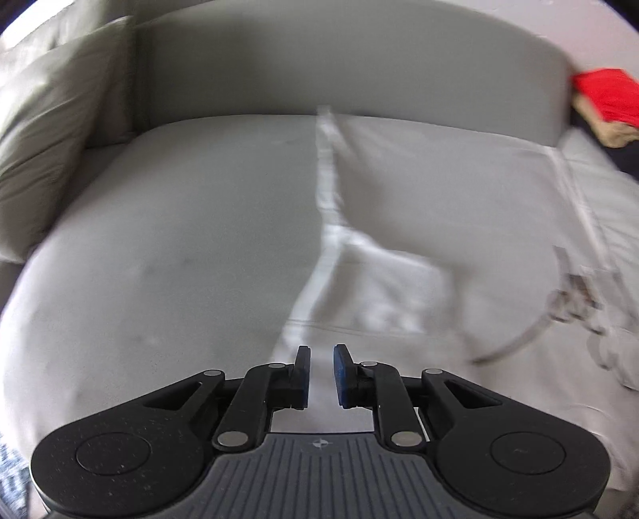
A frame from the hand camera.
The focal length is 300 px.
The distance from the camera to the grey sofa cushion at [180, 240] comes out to 24.4 centimeters.
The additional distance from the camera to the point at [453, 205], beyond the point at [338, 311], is 7.8 centimeters.
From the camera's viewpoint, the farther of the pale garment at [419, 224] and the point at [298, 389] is the pale garment at [419, 224].
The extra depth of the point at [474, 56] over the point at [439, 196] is 6.0 centimeters.
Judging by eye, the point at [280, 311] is 19.5 centimeters from the camera.
